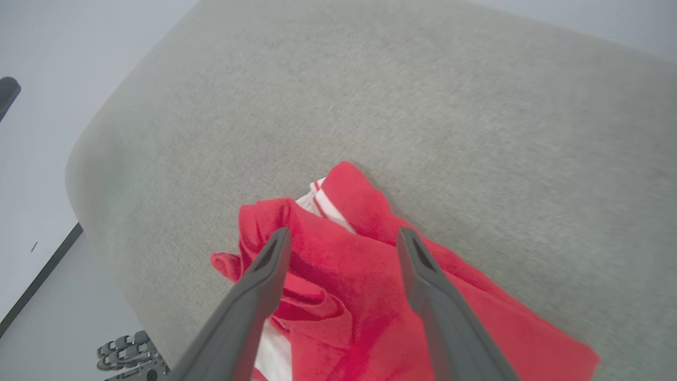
hey which is further back, the spot at (351, 78) or the garment near (360, 275) spot at (351, 78)
Please identify which of the spot at (609, 238) and the spot at (340, 72) is nearest the camera. spot at (609, 238)
the depth at the spot at (349, 135) in centimetres? No need to be exact. Just the number. 24
closer one? the spot at (257, 113) / the spot at (451, 335) spot at (451, 335)
What is the depth value of the spot at (565, 237) in centimetres? No need to be exact. Just the number. 17
